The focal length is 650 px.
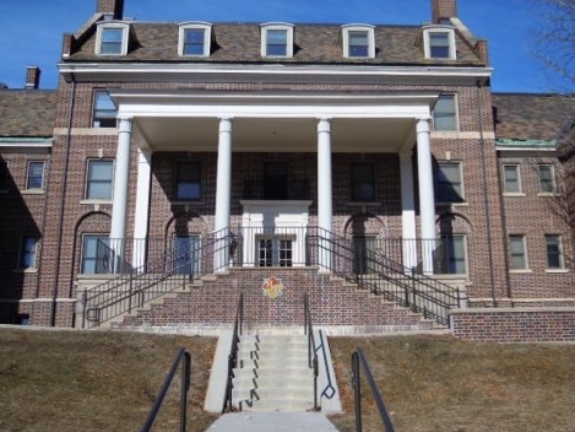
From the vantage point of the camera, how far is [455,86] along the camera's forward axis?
2581cm

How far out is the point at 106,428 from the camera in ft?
26.7

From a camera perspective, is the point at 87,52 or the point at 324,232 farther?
the point at 87,52

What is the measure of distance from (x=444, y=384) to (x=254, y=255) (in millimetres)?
12472

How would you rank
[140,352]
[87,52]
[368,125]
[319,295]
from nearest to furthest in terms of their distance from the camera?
[140,352], [319,295], [368,125], [87,52]

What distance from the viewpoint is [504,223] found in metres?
25.6

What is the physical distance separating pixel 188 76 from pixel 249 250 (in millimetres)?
7324

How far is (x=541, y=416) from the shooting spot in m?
8.77

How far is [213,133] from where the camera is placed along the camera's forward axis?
22815mm

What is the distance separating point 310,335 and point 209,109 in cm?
1066

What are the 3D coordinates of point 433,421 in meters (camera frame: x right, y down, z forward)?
(1.97, 2.78, 8.69)

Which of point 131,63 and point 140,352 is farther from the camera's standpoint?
point 131,63

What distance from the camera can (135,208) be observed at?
23610mm

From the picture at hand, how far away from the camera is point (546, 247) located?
25.8 metres

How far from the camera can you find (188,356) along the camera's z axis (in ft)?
24.6

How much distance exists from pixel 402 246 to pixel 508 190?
681 cm

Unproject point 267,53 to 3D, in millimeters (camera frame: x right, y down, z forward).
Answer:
(-791, -6576, 26371)

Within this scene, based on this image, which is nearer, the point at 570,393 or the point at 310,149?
the point at 570,393

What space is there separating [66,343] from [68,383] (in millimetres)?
3212

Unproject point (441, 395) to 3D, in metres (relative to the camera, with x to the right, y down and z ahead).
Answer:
(2.53, 2.94, 10.55)

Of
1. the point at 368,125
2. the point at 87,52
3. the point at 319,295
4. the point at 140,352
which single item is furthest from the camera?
the point at 87,52

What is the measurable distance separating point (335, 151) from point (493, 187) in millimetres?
6331

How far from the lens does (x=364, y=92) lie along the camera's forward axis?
20.9m
